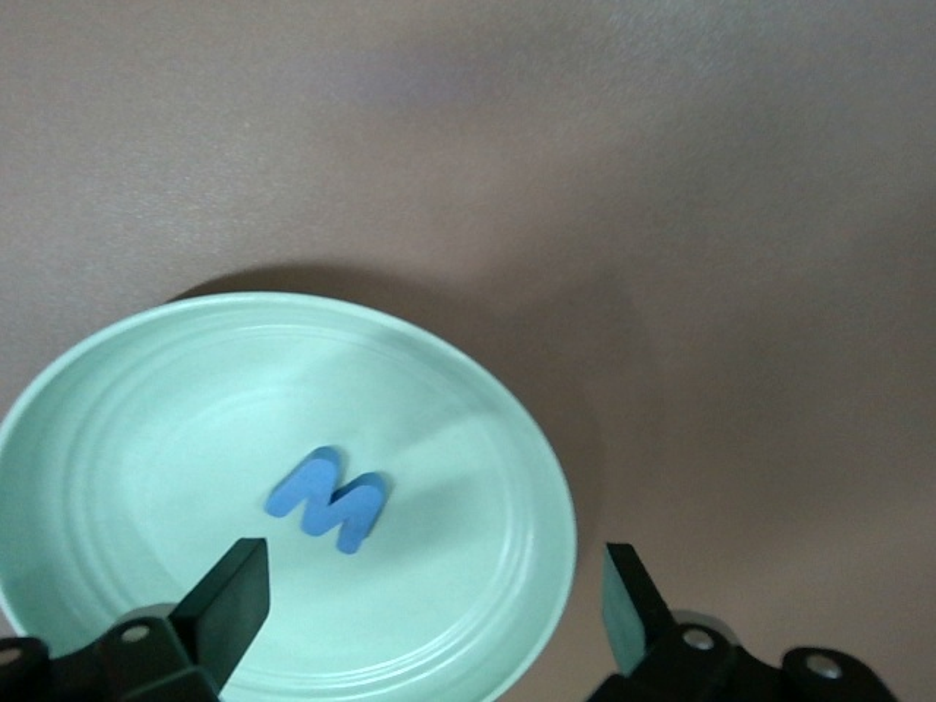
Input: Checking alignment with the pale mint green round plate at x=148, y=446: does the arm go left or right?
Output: left
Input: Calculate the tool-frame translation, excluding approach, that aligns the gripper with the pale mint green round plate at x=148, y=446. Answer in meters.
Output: left 0.106 meters / up 0.027 meters
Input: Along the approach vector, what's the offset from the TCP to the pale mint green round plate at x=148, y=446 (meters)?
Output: 0.039 meters
